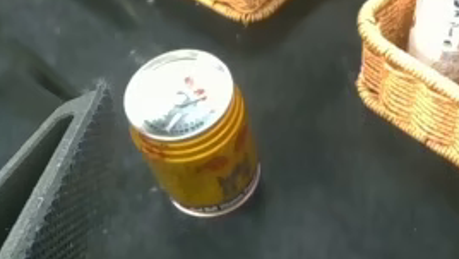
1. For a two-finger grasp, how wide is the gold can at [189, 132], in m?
About 0.061 metres across.
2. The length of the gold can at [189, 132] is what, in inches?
Roughly 4.2 inches.
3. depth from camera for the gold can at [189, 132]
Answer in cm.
Estimated at 28.6 centimetres.
